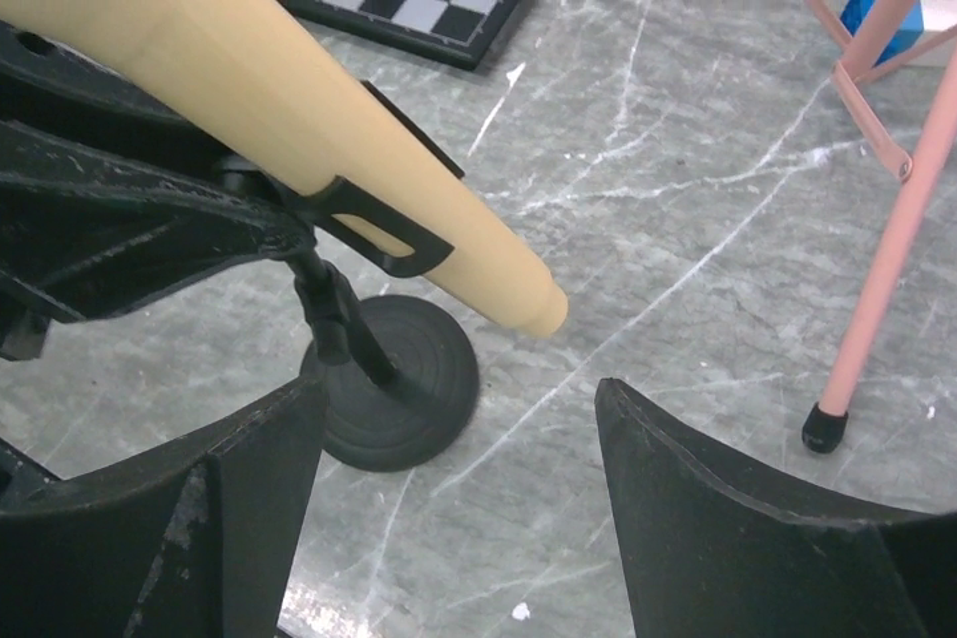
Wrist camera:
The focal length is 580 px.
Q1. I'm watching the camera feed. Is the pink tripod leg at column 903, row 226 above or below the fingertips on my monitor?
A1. above

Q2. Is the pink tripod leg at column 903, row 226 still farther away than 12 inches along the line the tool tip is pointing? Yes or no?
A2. no

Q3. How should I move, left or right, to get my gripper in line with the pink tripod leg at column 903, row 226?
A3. right

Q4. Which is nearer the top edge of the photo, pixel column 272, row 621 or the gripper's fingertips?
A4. the gripper's fingertips

